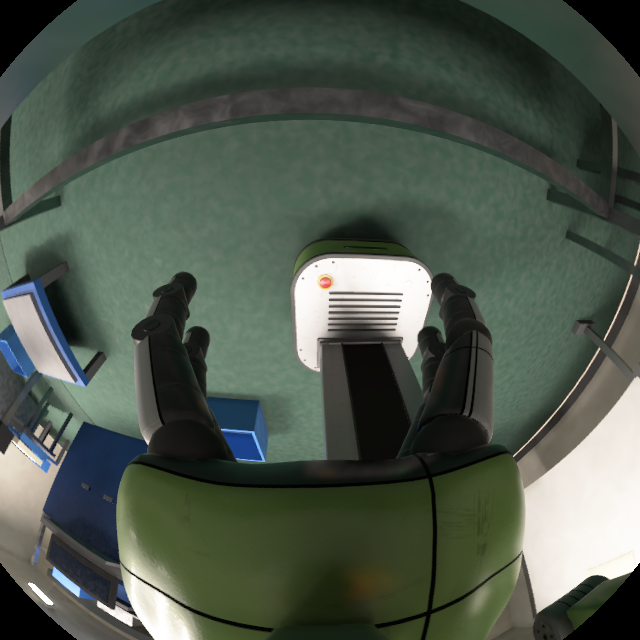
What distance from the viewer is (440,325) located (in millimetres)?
1092

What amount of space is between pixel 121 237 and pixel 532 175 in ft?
6.231

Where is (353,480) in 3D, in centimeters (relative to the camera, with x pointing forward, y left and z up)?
(3.0, -0.5, -2.3)

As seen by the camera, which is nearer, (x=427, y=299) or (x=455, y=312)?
(x=455, y=312)

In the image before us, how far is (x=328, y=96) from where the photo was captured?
32.7 centimetres

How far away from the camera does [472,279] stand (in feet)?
3.148

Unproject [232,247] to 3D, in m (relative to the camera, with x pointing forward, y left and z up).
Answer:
(0.861, 0.336, 0.279)

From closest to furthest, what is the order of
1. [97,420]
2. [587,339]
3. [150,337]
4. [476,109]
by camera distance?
[150,337]
[476,109]
[587,339]
[97,420]

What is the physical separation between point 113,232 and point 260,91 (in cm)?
93.7

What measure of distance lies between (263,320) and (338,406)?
59.7cm

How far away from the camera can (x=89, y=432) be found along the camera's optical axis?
5.276ft

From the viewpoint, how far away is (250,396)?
4.327 ft

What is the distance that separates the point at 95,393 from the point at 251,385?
5.213ft

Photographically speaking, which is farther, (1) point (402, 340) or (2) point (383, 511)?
(1) point (402, 340)

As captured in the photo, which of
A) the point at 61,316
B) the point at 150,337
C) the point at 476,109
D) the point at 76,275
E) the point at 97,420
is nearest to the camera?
the point at 150,337

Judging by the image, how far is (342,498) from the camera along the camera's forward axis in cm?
2.6

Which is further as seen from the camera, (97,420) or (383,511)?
(97,420)

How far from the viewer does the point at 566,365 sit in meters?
1.418

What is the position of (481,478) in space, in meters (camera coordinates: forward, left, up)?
(0.027, -0.026, -0.025)

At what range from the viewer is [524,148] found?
343mm

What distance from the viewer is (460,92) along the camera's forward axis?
517mm

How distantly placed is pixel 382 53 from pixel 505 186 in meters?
0.734

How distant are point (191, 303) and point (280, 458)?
4.862ft
